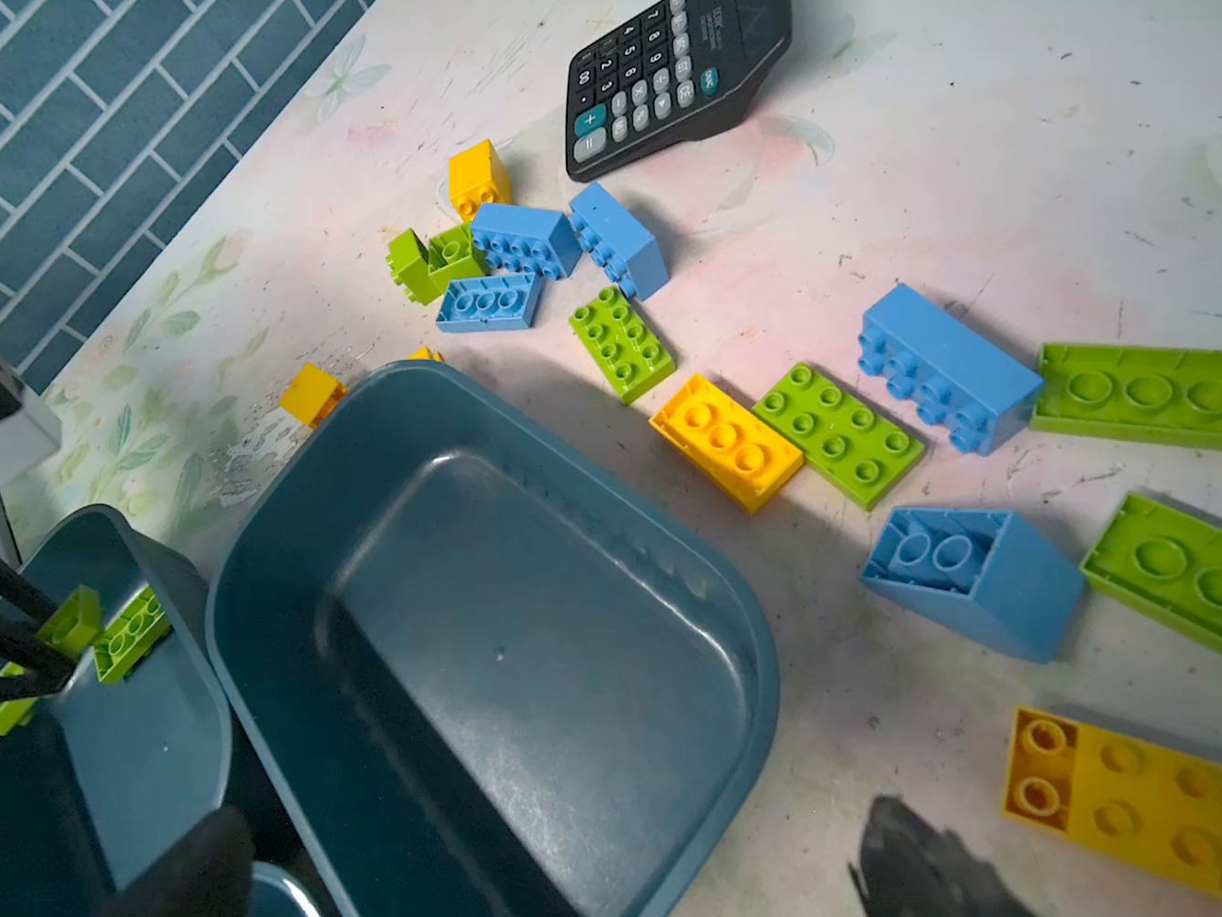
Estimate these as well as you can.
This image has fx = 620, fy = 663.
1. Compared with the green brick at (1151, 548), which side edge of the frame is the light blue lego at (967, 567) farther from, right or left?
right
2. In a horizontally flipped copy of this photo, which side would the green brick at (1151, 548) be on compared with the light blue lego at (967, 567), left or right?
left
